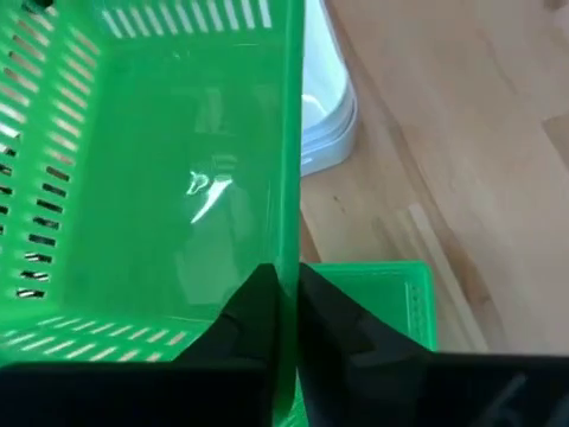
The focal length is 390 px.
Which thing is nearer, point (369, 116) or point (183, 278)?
point (183, 278)

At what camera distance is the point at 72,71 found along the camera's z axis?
0.18 m

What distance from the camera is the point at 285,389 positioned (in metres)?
0.09

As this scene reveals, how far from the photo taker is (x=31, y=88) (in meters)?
0.16

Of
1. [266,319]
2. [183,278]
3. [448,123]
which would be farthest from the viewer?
[448,123]

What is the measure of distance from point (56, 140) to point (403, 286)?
0.791ft

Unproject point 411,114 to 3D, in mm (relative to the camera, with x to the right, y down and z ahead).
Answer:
(98, -77, 308)

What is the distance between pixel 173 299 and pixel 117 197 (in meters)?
0.06

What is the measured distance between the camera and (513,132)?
0.29 meters

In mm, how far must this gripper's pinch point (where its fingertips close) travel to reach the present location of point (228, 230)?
65

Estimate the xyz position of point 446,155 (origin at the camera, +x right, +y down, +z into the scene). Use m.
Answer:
(0.120, -0.043, 0.299)

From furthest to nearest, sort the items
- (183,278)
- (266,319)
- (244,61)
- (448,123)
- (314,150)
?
(448,123)
(314,150)
(244,61)
(183,278)
(266,319)

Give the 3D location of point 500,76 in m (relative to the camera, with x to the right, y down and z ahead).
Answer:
(0.156, -0.099, 0.293)

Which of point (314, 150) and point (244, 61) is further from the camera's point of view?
point (314, 150)

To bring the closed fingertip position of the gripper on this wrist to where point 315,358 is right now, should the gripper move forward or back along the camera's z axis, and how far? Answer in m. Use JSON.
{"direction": "back", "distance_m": 0.036}

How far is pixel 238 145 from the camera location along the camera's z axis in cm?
17.7

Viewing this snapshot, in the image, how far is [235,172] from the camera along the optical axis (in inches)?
6.86

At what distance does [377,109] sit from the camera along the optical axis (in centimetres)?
31.6

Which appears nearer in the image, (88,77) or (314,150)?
(88,77)

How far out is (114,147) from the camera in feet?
0.61

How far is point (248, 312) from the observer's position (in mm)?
74

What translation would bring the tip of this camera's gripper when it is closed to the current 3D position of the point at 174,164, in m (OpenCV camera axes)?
(-0.053, -0.044, 0.070)

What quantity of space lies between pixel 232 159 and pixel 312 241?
16.0cm

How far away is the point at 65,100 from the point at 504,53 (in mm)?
296

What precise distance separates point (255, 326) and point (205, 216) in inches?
4.30

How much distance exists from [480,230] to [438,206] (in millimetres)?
33

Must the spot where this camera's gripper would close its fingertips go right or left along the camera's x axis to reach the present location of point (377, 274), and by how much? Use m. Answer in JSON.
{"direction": "right", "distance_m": 0.067}
